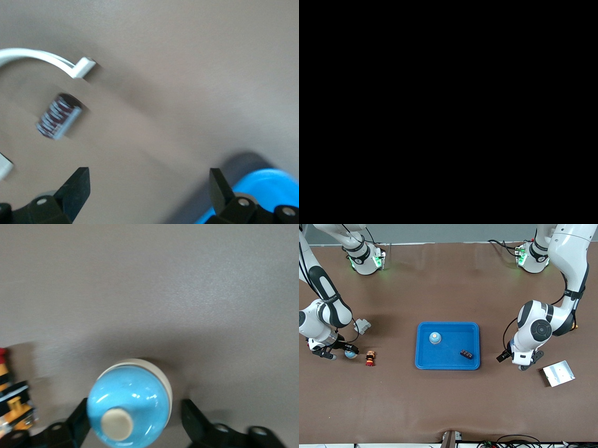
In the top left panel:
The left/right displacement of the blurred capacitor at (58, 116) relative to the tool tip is 10 cm to the left.
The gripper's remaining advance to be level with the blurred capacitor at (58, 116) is 5 cm.
